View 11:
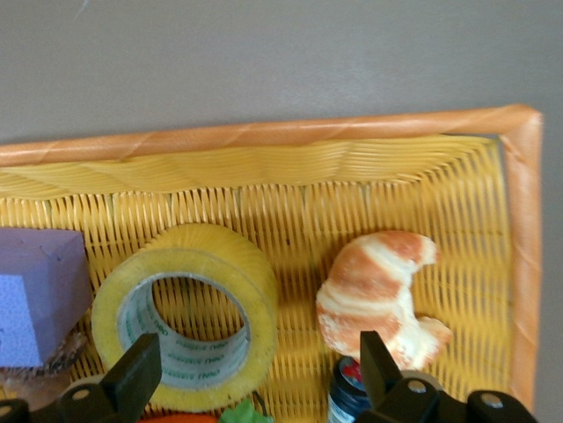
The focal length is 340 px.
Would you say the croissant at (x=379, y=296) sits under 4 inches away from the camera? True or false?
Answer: False
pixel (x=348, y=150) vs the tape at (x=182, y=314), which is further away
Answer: tape at (x=182, y=314)
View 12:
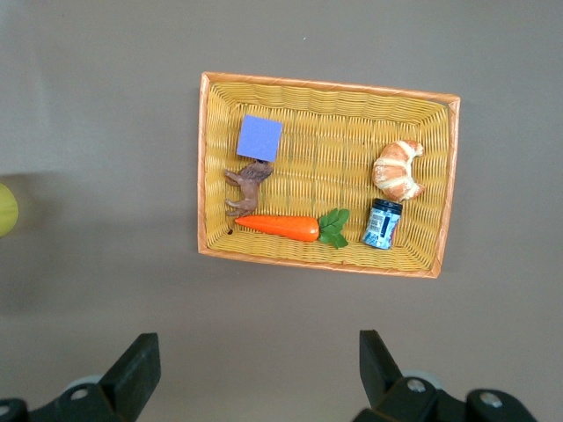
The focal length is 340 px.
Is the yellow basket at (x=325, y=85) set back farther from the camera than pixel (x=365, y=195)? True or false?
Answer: False
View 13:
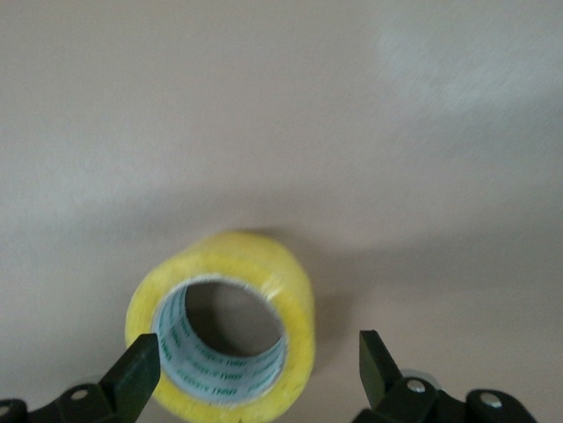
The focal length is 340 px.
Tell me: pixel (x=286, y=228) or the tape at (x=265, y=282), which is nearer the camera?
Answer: tape at (x=265, y=282)
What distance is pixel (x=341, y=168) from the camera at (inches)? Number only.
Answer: 8
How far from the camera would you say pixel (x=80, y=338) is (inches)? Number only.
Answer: 10
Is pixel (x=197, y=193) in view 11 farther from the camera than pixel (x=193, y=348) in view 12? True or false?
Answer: False
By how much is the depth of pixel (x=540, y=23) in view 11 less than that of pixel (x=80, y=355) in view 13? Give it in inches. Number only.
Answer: 2
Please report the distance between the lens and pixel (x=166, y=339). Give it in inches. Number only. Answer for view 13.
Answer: 8
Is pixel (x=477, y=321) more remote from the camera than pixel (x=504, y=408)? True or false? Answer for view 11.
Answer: True
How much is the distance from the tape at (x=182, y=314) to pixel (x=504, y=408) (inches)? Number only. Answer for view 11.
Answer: 8
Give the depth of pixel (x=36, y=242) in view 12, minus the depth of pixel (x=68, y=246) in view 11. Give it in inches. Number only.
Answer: 16
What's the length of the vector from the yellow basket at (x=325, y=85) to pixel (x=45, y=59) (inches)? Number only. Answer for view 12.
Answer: 19
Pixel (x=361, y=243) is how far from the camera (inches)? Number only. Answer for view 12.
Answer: 24
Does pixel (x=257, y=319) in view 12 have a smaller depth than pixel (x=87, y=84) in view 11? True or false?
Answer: False
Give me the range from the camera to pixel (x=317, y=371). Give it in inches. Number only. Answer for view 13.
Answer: 9
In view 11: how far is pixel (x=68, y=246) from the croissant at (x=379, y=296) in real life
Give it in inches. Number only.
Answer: 8
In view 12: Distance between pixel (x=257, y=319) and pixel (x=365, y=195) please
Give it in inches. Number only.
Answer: 12
